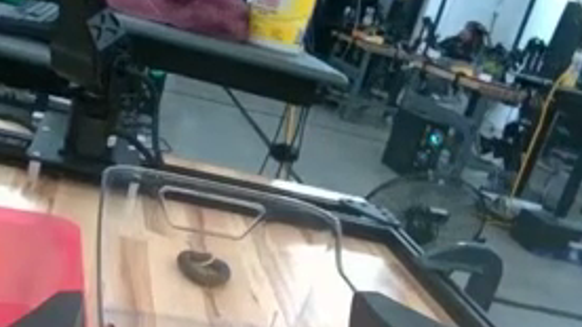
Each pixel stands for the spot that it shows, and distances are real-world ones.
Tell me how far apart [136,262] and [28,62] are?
46.8cm

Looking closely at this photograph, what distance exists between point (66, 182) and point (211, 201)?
0.562ft

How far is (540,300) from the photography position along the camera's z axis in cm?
355.7

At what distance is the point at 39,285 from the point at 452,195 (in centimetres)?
381.1

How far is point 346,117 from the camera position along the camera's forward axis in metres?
5.320

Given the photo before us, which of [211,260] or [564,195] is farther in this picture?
[564,195]

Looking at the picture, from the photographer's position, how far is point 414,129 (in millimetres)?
4536

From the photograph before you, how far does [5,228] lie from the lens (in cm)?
43.1

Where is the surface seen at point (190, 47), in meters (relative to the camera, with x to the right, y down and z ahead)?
(-0.161, -0.183, 1.082)

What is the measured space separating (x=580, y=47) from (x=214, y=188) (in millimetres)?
4770

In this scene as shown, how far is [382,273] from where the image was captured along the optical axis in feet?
2.447

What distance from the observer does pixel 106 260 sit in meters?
0.559

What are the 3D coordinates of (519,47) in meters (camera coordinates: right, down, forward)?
(1.555, -0.800, 5.193)

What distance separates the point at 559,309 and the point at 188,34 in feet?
9.706

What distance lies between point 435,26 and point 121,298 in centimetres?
487.8

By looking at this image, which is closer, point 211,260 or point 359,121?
point 211,260

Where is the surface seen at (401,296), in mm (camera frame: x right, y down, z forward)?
(105, 131, 694)

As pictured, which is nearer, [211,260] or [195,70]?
[211,260]

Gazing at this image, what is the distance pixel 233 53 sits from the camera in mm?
1109

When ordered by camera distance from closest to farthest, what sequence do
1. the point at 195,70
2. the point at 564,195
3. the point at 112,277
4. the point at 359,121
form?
the point at 112,277, the point at 195,70, the point at 564,195, the point at 359,121

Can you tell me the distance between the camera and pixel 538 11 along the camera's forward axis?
5.220 m

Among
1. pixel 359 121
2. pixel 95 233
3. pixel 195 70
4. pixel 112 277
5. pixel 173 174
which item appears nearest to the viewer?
pixel 112 277

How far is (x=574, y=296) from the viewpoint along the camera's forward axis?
3766 millimetres
